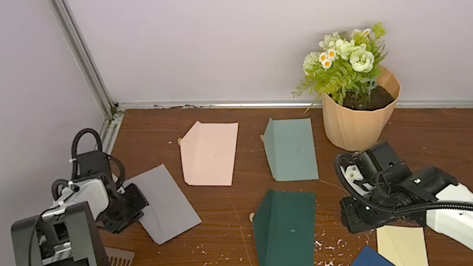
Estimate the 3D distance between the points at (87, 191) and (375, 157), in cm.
46.6
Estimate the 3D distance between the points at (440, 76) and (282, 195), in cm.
58.6
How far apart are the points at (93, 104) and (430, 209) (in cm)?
103.8
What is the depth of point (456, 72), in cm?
116.3
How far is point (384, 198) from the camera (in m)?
0.621
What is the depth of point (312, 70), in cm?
94.9
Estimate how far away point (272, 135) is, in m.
1.161
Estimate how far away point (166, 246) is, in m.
0.944
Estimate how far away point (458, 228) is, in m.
0.536
